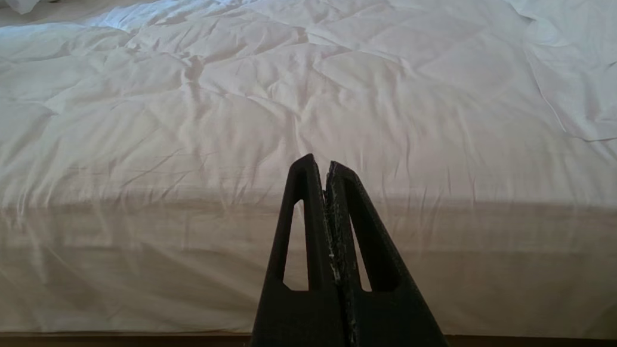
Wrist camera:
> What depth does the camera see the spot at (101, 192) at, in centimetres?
40.5 centimetres
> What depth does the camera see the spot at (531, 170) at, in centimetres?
39.6 centimetres
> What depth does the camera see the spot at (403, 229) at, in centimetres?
39.5 centimetres
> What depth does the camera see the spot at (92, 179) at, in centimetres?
41.0 centimetres
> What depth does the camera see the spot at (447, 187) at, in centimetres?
38.9 centimetres
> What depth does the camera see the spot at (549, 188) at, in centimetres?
38.9 centimetres
